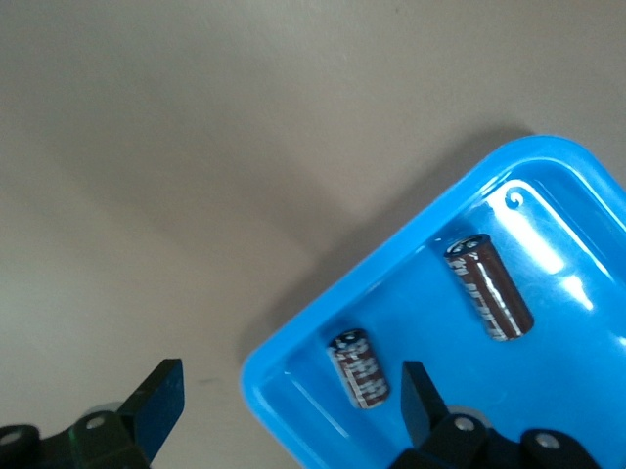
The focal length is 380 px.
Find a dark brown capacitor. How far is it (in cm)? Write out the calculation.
Pixel: (472, 258)
Edge pixels: (463, 240), (515, 337)
Size in the image = √((515 - 463)² + (337 - 240)²) = 110 px
Actual size ≈ 6.5 cm
Distance from the camera = focal length × actual size / size in the image = 380 × 6.5 / 110 = 22.5 cm
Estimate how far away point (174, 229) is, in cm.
28.0
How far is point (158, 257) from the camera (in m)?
0.288
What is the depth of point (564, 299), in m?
0.242
